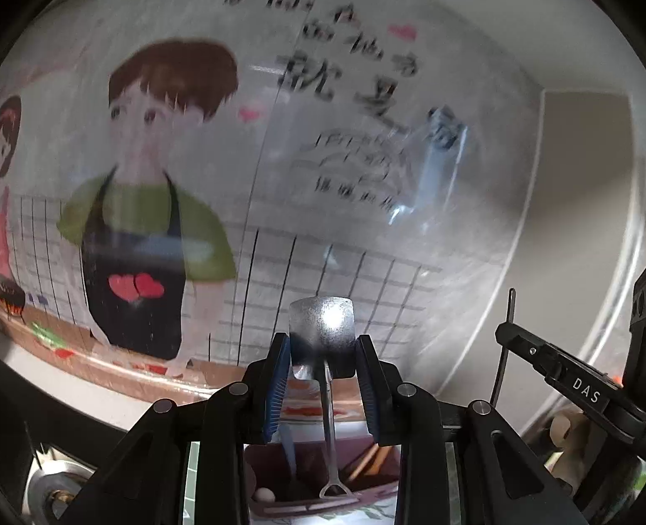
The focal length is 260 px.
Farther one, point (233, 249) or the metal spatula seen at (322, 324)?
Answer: point (233, 249)
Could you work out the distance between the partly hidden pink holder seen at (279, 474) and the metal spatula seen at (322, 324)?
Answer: 230 millimetres
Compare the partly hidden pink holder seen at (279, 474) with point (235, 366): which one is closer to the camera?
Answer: the partly hidden pink holder seen at (279, 474)
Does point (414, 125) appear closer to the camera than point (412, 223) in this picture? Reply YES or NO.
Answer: YES
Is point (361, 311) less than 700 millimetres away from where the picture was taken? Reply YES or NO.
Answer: YES
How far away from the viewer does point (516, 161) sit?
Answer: 290 millimetres
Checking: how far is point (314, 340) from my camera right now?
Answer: 118 millimetres
